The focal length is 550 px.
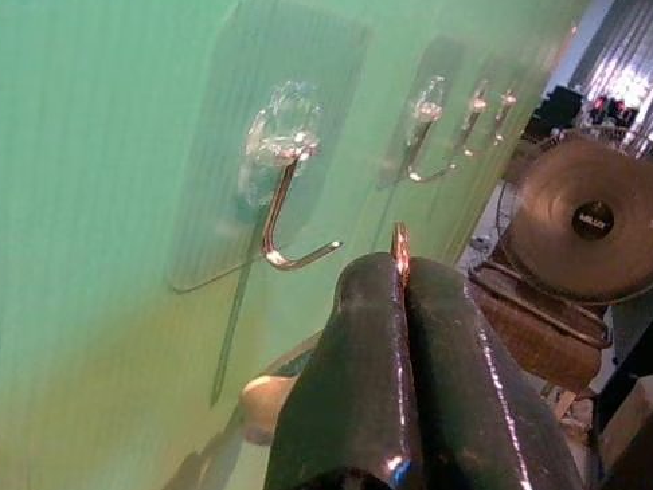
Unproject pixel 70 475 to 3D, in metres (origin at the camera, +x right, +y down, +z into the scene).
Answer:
(-0.047, 0.043, 0.103)

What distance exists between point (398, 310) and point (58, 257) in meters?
0.048

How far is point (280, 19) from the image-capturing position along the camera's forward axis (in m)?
0.094

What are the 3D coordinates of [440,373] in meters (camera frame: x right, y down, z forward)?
(0.014, 0.016, 0.066)

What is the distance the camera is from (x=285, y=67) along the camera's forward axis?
0.102m

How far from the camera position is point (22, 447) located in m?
0.089

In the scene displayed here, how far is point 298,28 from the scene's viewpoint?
0.327 ft

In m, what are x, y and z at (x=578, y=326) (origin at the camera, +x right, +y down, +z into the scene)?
(0.511, 0.166, 1.086)

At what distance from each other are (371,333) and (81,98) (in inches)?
1.86

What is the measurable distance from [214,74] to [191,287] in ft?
0.142

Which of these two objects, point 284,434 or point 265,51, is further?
point 265,51

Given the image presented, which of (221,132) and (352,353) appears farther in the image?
(221,132)

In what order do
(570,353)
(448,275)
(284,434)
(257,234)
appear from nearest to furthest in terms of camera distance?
(284,434) < (448,275) < (257,234) < (570,353)

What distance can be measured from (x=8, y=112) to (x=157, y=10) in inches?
0.90

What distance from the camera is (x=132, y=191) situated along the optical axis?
0.084 meters

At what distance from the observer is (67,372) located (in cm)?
9.0

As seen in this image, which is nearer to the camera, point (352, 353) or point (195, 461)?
point (352, 353)

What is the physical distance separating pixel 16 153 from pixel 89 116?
0.40 inches

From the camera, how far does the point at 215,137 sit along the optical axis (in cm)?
9.5

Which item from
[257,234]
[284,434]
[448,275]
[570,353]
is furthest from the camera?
[570,353]

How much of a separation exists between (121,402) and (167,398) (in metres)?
0.015

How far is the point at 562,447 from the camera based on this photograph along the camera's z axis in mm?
63

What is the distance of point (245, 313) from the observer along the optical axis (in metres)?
0.135
